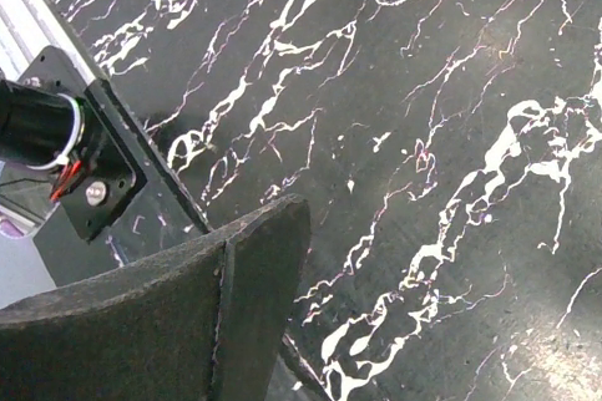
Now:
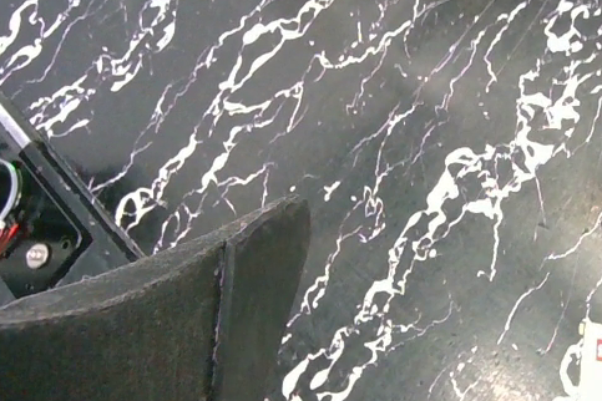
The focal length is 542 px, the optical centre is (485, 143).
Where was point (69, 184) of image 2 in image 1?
[128, 123]
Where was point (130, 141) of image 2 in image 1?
[183, 81]
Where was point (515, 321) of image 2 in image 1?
[578, 304]
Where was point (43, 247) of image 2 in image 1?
[101, 185]
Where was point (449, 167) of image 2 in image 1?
[512, 121]
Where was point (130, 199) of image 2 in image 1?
[181, 141]
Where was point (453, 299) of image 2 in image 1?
[508, 272]
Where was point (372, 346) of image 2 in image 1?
[416, 316]
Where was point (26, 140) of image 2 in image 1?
[91, 77]
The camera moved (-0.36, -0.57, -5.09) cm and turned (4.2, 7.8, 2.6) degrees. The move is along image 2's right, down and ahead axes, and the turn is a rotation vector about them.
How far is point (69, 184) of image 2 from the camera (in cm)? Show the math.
In image 1: (128, 123)
Lens distortion: too large to triangulate
Depth ~ 44.7 cm
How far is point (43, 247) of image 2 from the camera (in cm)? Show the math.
In image 1: (101, 185)
Lens distortion: too large to triangulate
Depth ~ 42.7 cm
